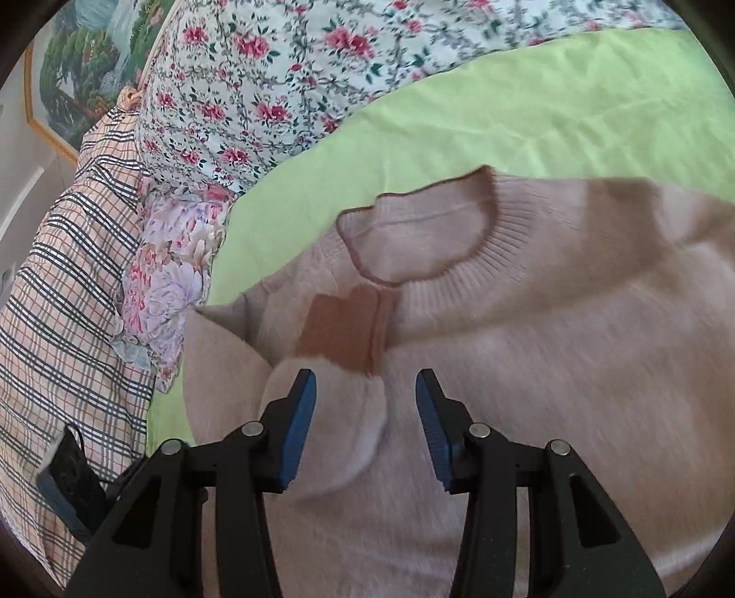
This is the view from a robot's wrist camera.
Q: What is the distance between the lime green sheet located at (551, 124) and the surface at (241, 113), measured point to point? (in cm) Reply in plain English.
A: 39 cm
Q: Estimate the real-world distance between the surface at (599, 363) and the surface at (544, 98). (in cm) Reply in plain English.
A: Estimated: 21 cm.
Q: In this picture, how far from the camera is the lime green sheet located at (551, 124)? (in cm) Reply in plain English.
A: 15 cm from the camera.
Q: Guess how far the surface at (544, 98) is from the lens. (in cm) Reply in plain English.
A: It's 15 cm away.
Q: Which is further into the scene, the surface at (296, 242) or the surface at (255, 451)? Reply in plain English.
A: That's the surface at (296, 242).
